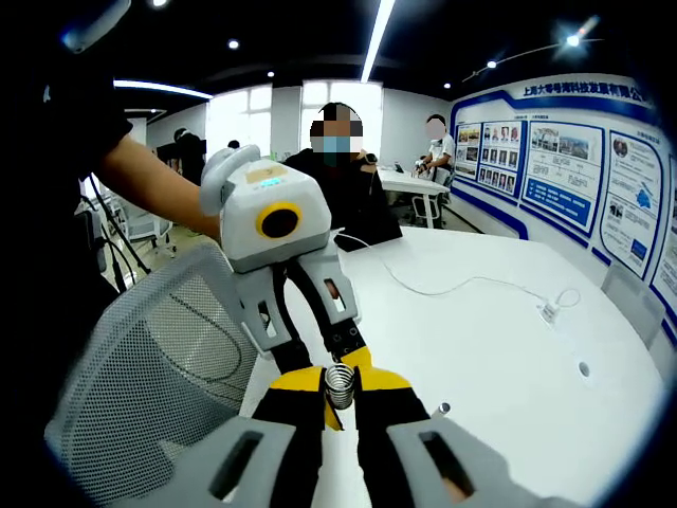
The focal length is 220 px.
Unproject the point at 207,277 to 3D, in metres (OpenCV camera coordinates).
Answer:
(-0.187, 0.022, 0.271)

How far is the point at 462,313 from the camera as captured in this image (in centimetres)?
37.6

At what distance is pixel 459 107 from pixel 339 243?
454.1 centimetres

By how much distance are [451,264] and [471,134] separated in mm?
3863

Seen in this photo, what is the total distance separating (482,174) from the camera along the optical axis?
9.431 ft

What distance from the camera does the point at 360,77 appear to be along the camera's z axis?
3351mm

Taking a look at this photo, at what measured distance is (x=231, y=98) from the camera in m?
3.496

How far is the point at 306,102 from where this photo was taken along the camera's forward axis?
3.675 meters

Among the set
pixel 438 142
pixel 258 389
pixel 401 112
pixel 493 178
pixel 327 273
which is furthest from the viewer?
pixel 401 112

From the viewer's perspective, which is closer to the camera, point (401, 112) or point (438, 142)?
point (438, 142)

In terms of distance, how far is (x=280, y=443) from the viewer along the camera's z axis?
1.74 inches

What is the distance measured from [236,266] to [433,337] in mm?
313

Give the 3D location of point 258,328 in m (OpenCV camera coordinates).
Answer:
(-0.055, 0.044, 0.136)

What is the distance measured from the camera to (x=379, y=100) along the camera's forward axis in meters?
3.598

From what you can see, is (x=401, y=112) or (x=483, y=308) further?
(x=401, y=112)

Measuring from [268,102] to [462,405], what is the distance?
203.67 inches

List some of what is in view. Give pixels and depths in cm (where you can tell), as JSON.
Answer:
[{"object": "spring", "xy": [339, 386], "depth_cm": 10.8}, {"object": "mesh chair", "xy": [160, 361]}]

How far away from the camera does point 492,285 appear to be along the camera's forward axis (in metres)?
0.464
